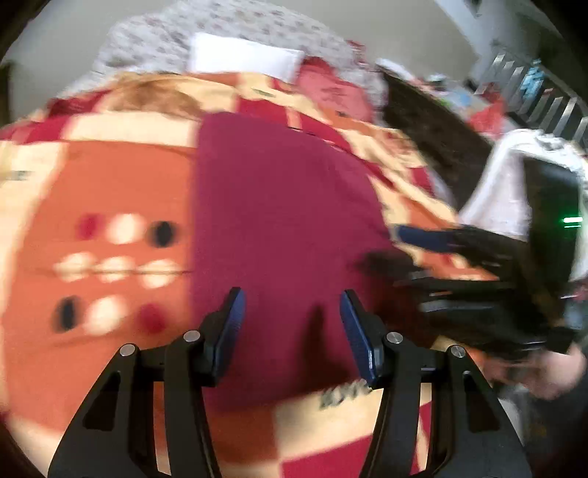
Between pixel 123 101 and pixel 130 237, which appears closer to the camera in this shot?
pixel 130 237

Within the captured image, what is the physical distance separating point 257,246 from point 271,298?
4.3cm

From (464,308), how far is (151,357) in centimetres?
15.5

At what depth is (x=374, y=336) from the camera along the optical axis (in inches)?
3.14

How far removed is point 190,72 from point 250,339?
32.31 inches

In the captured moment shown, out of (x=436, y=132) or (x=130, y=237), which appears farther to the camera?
(x=436, y=132)

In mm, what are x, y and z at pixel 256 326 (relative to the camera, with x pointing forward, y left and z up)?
(147, 23, -60)

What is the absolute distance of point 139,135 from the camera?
8.08 inches

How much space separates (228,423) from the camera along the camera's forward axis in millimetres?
110

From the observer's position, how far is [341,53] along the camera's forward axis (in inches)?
29.61

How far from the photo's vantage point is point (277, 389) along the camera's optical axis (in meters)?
0.130

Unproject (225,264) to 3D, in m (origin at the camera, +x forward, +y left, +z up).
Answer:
(0.165, 0.050, -0.019)

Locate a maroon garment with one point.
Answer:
(279, 228)

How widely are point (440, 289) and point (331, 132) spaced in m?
0.439

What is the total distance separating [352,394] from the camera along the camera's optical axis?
0.146 m

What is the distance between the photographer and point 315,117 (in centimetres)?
49.7

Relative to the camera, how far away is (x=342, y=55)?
76.2 cm

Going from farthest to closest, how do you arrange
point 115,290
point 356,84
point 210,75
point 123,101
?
point 356,84 → point 210,75 → point 123,101 → point 115,290
